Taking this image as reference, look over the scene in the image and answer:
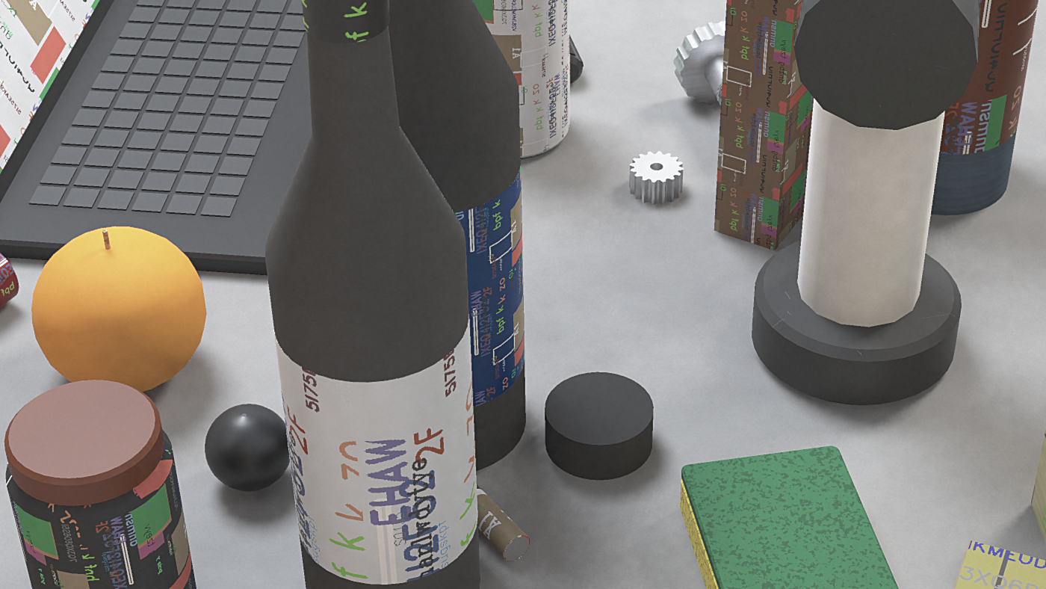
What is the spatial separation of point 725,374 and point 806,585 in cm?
16.8

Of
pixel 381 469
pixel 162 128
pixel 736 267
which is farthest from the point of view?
pixel 162 128

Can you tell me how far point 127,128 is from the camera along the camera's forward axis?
1.130m

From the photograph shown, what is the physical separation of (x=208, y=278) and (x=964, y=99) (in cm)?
40.3

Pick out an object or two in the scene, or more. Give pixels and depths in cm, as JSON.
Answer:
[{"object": "ball", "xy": [247, 447], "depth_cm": 89.2}, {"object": "gear", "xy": [656, 178], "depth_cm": 107.9}]

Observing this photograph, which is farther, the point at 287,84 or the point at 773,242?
the point at 287,84

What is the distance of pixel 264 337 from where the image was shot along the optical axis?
3.294 ft

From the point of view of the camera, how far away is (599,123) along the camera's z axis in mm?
1148

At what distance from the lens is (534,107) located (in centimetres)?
109.8

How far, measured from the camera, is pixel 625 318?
1.011 metres

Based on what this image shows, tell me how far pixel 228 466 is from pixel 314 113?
24.1 centimetres

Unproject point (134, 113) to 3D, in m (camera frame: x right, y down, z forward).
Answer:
(-0.222, -0.103, 1.141)

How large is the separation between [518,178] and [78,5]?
1.493ft

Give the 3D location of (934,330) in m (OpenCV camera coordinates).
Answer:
(0.195, 0.017, 0.945)

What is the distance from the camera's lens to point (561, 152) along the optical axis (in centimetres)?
112.7

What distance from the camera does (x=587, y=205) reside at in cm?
108.6

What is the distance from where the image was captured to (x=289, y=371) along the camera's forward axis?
2.513 ft

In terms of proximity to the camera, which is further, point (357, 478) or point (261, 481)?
point (261, 481)
